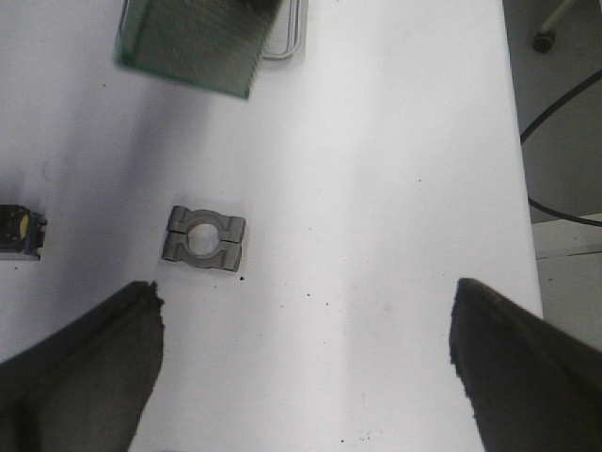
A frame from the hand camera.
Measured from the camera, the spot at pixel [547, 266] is 68 cm away.
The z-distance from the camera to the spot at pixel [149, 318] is 10 cm.
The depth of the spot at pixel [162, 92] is 37 cm.
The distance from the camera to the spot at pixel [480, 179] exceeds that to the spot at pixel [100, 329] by 27 cm.
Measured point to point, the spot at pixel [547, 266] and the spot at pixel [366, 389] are 49 cm apart.
